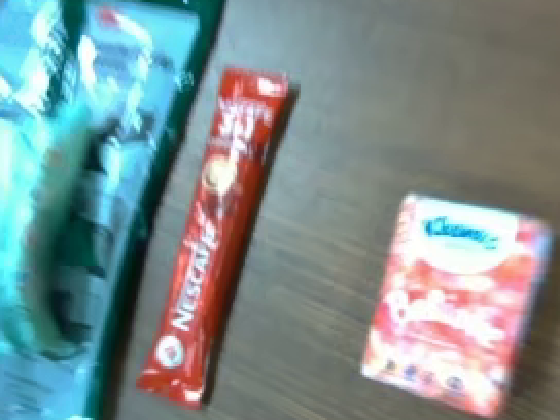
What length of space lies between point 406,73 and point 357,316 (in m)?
0.108

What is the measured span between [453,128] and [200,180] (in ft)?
0.382

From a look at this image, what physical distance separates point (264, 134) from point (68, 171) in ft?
0.314

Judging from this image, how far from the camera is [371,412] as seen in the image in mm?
276

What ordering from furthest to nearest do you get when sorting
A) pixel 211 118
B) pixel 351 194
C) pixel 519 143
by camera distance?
pixel 211 118 > pixel 351 194 > pixel 519 143

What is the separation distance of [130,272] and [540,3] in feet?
0.724

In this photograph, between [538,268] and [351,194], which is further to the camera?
[351,194]

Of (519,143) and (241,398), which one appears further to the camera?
(241,398)

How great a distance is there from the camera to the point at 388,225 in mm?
285

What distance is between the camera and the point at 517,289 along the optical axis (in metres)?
0.234

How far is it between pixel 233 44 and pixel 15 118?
0.357 ft

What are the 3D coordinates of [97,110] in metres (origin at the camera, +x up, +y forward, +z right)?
(0.049, 0.338, -0.089)

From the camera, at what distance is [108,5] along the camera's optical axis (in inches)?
13.80

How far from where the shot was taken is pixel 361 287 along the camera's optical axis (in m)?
0.286

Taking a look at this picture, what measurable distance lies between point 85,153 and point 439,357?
195 millimetres

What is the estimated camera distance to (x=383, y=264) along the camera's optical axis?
0.929 ft

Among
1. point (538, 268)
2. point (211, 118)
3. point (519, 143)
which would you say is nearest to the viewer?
point (538, 268)

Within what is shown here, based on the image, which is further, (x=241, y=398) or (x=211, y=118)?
(x=211, y=118)

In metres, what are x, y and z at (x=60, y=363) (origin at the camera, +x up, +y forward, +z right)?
(-0.075, 0.328, -0.106)

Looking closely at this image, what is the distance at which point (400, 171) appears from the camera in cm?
28.6

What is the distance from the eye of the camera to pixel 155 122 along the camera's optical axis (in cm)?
32.7

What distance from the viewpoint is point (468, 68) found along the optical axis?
0.281m

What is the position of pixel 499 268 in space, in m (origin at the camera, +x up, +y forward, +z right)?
(-0.021, 0.237, 0.080)
